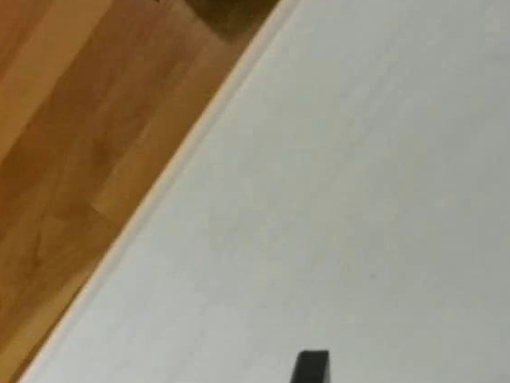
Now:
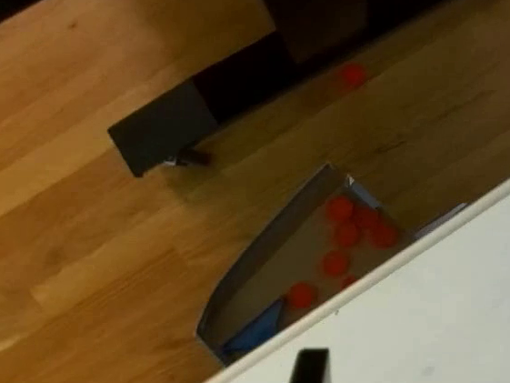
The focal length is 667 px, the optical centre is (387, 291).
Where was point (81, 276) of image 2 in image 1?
[136, 167]
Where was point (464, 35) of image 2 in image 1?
out of view
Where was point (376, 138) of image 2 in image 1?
out of view
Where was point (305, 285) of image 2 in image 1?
hidden
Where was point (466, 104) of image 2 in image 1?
out of view
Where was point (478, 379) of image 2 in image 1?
out of view
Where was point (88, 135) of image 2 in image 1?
out of view
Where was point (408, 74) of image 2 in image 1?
out of view
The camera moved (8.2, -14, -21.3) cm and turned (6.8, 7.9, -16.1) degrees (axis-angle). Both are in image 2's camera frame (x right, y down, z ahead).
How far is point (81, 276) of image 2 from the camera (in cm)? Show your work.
Match in image 1: (136, 167)
Lens distortion: small
With the camera's turn undone = (136, 167) rotated by (-6.8, -7.9, 16.1) degrees = (69, 162)
Disparity in y = 162 - 276 = -114 px
Pixels from centre = 162 - 291 = -129 px
Depth = (focal length × move down - pixels from centre × move ahead) / disparity = (667 × (-14) - (-129) × (-21.3)) / (-114) = (-9338 - 2747.7) / (-114) = -12085.7 / (-114) = 106.0 cm
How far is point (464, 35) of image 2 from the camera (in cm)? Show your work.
Match in image 1: out of view, so can't triangulate
Estimated depth ≈ 100.6 cm
